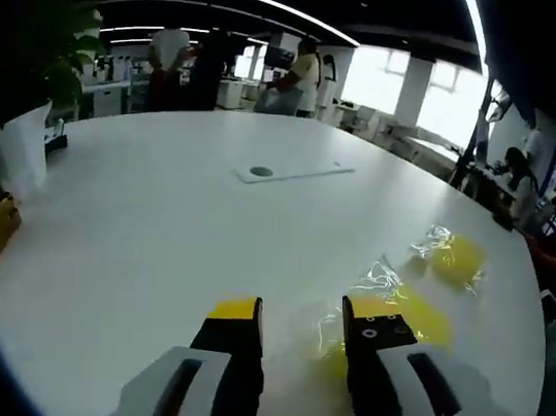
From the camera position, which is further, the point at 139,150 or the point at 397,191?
the point at 397,191

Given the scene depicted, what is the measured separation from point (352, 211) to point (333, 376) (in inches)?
9.96

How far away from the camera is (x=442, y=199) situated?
1.579ft

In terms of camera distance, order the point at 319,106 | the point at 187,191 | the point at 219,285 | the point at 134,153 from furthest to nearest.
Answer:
1. the point at 319,106
2. the point at 134,153
3. the point at 187,191
4. the point at 219,285

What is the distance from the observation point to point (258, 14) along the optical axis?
381.5 centimetres

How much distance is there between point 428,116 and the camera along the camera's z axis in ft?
11.740

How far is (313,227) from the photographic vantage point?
0.910ft

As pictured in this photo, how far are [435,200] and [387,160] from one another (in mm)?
279

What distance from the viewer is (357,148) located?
0.730 metres

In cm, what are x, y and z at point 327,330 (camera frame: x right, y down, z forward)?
(3.8, 10.1, 15.6)

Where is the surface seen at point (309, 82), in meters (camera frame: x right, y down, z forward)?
(0.299, -1.273, 1.949)

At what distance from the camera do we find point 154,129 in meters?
0.507

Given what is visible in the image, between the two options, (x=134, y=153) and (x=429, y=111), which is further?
(x=429, y=111)

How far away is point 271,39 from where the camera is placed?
17.336ft

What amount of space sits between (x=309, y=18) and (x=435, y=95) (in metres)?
3.165

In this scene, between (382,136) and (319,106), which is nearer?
(319,106)

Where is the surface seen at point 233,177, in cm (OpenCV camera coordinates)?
(-7.3, -4.9, 35.2)

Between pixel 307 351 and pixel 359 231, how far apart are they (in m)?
0.191

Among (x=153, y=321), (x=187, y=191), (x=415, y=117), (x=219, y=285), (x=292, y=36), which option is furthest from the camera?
(x=292, y=36)

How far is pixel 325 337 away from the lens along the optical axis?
0.150 meters

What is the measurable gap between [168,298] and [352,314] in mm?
144

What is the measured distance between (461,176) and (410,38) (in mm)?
4109

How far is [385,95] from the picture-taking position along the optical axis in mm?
4233
